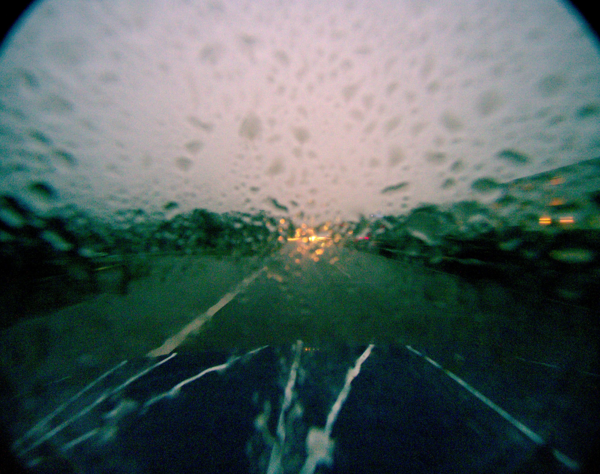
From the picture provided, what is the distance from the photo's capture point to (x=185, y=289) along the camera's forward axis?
25.0ft

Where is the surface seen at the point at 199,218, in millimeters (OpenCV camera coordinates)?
(-38703, -7740, 79924)

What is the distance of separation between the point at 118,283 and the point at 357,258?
1361 centimetres

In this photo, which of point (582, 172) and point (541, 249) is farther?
point (582, 172)

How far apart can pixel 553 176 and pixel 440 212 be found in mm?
15627

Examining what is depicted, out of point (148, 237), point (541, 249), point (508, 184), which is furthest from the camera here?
point (148, 237)

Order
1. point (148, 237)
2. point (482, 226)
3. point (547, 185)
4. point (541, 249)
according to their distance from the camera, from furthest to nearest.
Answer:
point (148, 237), point (482, 226), point (547, 185), point (541, 249)

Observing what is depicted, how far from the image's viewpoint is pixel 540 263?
5706 mm

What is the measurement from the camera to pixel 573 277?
492 cm

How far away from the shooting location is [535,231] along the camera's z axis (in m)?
32.6

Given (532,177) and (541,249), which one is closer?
(541,249)

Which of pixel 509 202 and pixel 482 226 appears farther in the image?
pixel 482 226

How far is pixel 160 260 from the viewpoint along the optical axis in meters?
22.8

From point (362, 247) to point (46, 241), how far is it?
2910 centimetres

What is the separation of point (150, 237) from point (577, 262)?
90813 mm

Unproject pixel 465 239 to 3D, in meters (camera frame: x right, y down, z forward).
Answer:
(13.62, 0.04, 17.41)

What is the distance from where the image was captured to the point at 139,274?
12.7 meters

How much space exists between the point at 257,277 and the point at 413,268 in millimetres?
7409

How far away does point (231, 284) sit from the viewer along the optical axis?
8.07 m

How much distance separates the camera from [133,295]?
7.16 meters

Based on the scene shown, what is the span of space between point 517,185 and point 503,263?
42.0 meters

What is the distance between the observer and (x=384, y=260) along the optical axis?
13.4 meters

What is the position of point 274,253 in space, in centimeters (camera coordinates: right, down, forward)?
(-284, 149, 2230)
